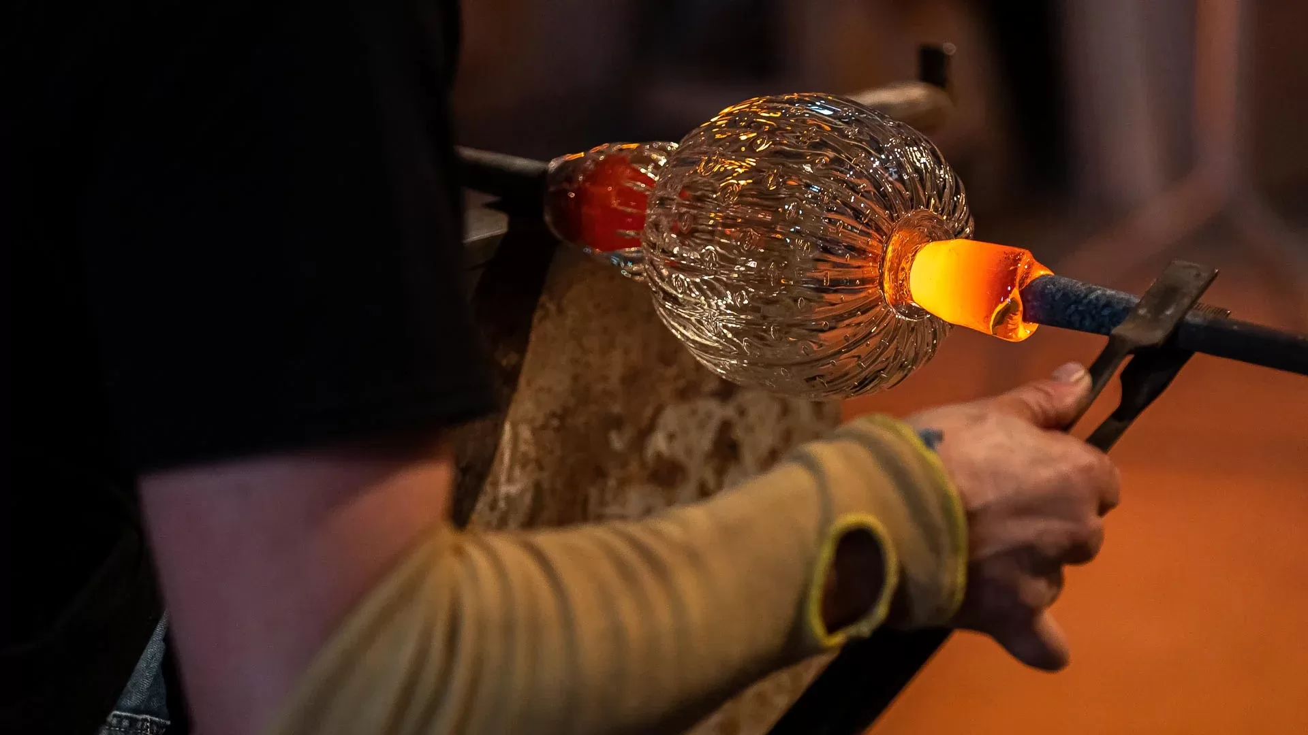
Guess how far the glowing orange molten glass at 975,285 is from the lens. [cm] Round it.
About 60 cm.
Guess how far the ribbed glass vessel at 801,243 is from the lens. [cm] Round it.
About 65 cm.
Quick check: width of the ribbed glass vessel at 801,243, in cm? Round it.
Probably around 16 cm.
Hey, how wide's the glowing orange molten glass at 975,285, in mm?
About 40 mm.
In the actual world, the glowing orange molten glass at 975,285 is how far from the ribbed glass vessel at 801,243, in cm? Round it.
Looks like 10 cm.
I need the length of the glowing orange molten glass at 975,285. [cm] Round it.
Looks like 6 cm.
